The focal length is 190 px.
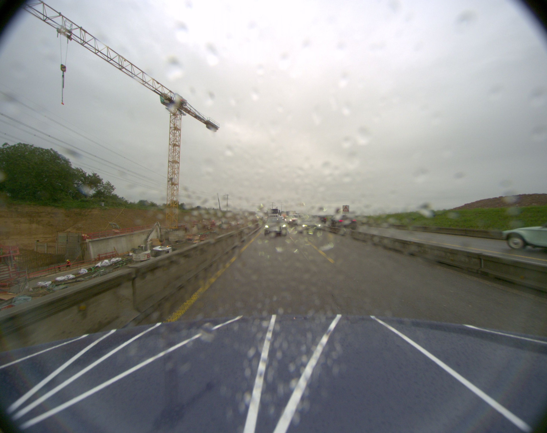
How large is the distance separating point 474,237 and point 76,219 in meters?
68.6

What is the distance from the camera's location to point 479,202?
3147 cm

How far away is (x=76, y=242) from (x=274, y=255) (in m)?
46.1

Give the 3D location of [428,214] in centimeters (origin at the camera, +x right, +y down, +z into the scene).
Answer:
(2120, -53, 2651)

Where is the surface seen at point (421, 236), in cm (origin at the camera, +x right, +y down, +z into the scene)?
(1037, 124, 1357)

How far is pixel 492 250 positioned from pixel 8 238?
219 feet

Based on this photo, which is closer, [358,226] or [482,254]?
[482,254]

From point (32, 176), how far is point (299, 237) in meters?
66.0

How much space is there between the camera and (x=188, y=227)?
75.1 meters

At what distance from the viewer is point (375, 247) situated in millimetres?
9580

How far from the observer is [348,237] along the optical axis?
13.2 meters

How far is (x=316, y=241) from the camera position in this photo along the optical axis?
12086 millimetres

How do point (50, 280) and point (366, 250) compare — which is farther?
point (50, 280)

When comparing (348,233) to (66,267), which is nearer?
(348,233)

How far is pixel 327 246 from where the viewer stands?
33.1 feet

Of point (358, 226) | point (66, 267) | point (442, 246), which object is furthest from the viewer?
point (66, 267)

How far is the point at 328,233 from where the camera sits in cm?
1734

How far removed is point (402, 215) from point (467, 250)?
90.2ft

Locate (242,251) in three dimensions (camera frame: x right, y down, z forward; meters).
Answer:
(-1.56, 1.57, 9.31)

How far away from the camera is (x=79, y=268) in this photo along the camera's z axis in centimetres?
3206

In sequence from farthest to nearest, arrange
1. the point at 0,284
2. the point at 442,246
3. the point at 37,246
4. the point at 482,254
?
the point at 37,246, the point at 0,284, the point at 442,246, the point at 482,254

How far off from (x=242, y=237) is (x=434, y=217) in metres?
26.2

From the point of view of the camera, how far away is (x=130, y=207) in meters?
61.4
